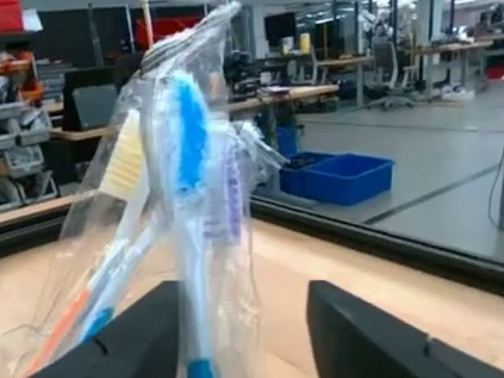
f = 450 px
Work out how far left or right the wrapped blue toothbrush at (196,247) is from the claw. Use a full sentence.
The side-to-side move that centers the gripper on the wrapped blue toothbrush at (196,247) is 11 millimetres to the left.
